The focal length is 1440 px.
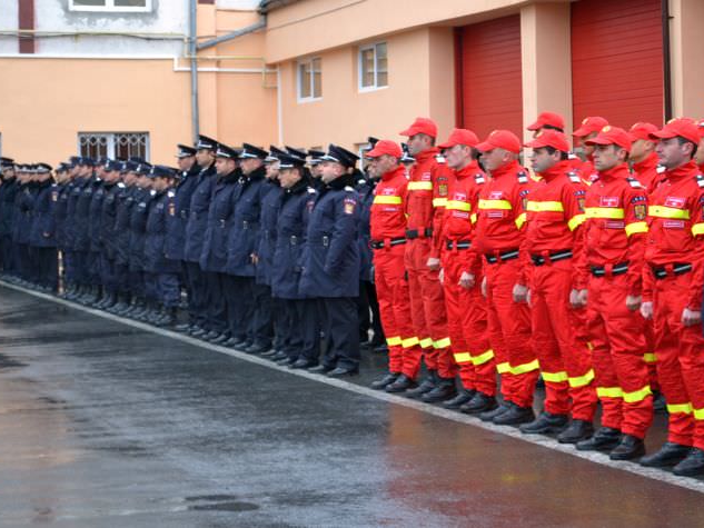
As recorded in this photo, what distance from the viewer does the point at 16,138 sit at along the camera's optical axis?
32876mm

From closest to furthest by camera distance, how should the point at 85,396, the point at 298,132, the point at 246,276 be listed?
the point at 85,396
the point at 246,276
the point at 298,132

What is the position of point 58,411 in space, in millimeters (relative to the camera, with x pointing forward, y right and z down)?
(11615, -2367, 1193)

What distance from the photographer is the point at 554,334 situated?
10132mm

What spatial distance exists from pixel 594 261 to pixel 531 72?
42.8 feet

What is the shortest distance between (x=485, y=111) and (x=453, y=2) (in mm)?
2003

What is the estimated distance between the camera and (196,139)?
3370 cm

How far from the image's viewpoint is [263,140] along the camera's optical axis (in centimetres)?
3456

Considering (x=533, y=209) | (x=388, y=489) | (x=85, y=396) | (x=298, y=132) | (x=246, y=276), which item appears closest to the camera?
(x=388, y=489)

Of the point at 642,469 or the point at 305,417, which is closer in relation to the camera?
the point at 642,469

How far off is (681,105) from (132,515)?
12.8 meters

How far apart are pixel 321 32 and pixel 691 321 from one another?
22.3 m

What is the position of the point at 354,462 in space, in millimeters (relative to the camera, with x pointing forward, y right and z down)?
(9141, 14, 1267)

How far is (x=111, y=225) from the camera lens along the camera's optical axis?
20.6 meters

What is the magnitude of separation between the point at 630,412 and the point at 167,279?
1036 centimetres

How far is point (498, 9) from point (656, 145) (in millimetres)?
13930

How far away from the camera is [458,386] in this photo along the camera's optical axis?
497 inches

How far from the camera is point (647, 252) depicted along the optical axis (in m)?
8.82

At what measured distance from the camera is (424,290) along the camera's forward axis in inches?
473

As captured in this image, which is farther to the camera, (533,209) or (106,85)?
(106,85)

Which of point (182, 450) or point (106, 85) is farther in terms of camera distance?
point (106, 85)

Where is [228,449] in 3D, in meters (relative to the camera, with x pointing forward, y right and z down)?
(9.72, -0.83, 1.26)

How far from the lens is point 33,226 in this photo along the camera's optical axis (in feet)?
82.2
